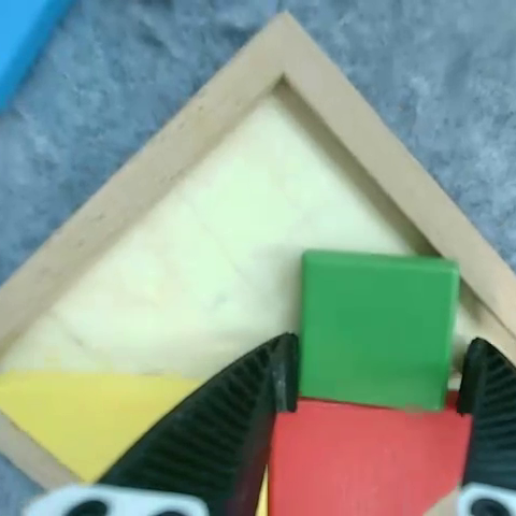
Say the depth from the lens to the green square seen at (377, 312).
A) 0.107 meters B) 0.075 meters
A) 0.107 meters
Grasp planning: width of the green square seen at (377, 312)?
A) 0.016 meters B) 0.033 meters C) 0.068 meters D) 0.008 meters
B) 0.033 meters
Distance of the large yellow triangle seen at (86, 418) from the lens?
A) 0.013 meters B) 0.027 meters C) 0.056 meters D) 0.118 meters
D) 0.118 meters
